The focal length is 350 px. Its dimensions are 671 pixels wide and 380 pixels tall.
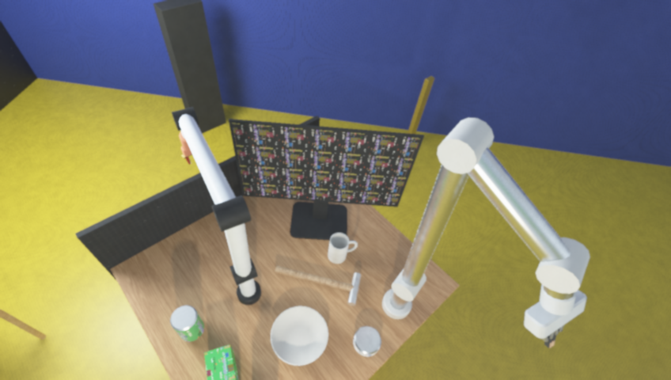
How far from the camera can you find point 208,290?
1.188 metres

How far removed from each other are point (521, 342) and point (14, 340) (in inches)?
110.99

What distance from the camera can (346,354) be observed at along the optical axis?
109.9cm

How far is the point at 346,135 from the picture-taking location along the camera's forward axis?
1042mm

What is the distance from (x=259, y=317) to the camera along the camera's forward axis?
1145 mm

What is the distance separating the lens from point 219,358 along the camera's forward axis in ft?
3.244

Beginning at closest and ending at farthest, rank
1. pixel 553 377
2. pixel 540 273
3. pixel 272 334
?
pixel 540 273 → pixel 272 334 → pixel 553 377

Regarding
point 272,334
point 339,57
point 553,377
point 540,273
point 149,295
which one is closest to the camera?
point 540,273

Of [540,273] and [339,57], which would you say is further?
[339,57]

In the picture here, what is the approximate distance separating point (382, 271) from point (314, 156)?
498 millimetres

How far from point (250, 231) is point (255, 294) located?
0.879 ft

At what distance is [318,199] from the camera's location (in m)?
1.281

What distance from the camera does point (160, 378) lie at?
183.2 cm

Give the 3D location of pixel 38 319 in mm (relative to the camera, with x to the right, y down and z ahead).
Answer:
(-1643, 715, 1959)

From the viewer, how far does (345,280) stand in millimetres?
1252

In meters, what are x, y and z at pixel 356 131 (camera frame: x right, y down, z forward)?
(0.061, -0.169, 1.030)

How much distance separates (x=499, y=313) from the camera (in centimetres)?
221.1

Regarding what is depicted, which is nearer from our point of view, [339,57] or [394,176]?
[394,176]

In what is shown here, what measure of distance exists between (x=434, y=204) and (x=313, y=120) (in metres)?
0.817

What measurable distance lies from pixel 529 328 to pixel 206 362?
0.824 m

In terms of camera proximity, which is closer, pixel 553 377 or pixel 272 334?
pixel 272 334

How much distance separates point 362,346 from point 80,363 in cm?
165.6

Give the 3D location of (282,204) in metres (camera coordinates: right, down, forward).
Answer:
(-0.216, 0.059, 1.436)
